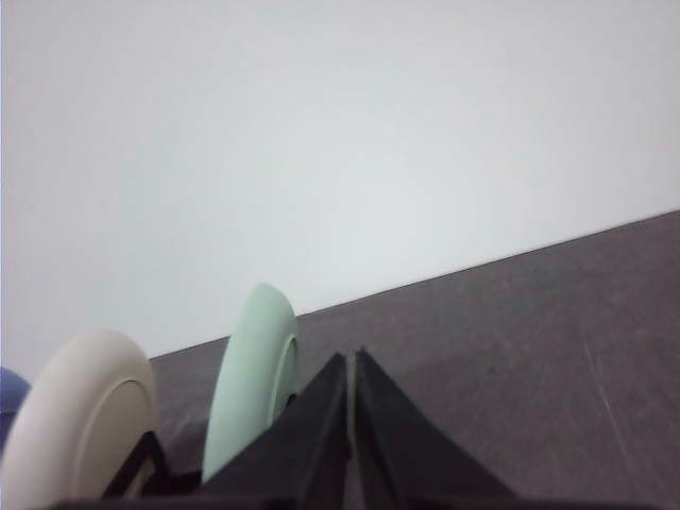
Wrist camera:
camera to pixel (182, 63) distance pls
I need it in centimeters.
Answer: approximately 68.5 cm
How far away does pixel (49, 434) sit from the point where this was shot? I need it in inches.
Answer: approximately 12.6 in
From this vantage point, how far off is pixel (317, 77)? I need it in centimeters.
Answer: approximately 67.9 cm
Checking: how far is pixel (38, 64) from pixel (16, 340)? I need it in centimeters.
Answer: approximately 47.4 cm
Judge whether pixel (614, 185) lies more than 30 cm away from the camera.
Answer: yes
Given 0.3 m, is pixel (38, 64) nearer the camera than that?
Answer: no
